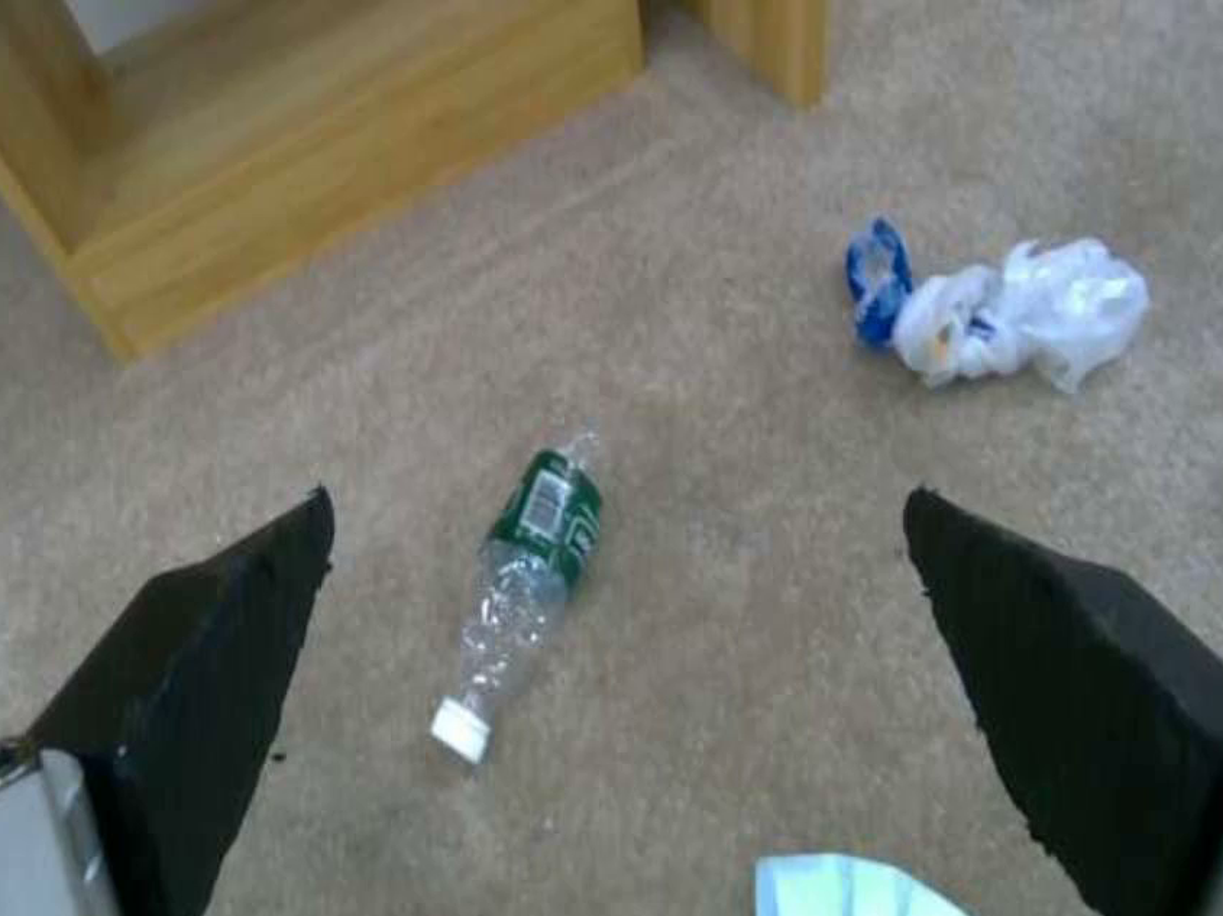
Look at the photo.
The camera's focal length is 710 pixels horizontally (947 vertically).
Quick check: width of the small bottle at <537, 547>?
around 50mm
